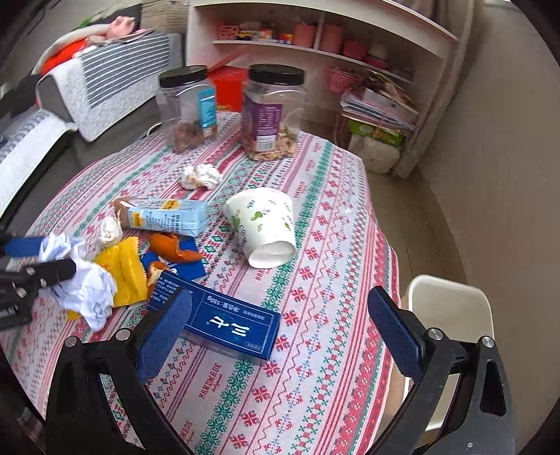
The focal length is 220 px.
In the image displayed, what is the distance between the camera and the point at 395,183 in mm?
879

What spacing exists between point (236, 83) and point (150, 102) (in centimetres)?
42.0

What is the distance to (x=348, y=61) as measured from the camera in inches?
33.52

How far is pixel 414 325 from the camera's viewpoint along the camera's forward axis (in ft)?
0.227

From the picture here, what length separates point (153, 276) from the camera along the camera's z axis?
0.626ft

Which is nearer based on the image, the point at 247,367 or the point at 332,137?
the point at 247,367

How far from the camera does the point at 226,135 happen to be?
1.374 ft

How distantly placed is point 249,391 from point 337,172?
36.9 centimetres

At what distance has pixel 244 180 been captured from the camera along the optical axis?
0.340 meters

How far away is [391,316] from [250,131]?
34.7 centimetres

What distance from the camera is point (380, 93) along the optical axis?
0.664 m

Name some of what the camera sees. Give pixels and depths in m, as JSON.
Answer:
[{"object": "glossy blue box", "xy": [224, 323], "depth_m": 0.150}, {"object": "white bin", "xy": [450, 309], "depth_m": 0.297}]

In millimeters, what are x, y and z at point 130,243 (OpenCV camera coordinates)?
(-168, 18, 201)

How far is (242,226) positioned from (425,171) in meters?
0.956

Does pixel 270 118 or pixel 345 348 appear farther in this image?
pixel 270 118

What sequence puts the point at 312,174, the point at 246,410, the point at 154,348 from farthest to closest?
the point at 312,174 → the point at 246,410 → the point at 154,348

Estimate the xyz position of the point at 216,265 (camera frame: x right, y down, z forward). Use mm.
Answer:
(-74, 44, 242)

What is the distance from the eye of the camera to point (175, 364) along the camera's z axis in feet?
0.537
